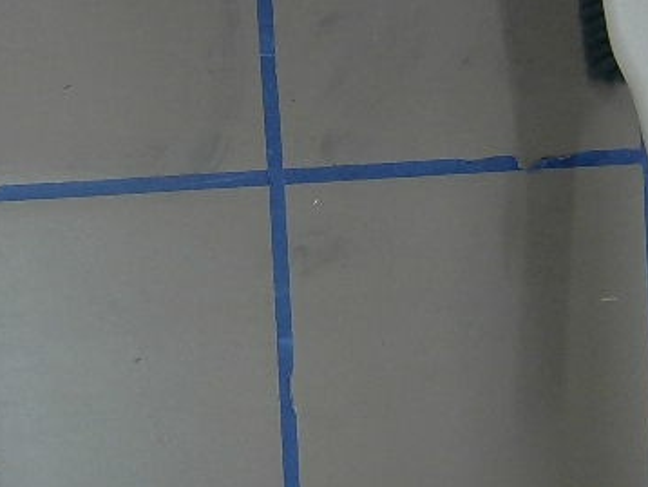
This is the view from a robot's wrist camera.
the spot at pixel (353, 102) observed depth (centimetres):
52.7
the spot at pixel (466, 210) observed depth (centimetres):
53.7
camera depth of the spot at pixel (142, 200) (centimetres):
51.6
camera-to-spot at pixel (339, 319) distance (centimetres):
53.3
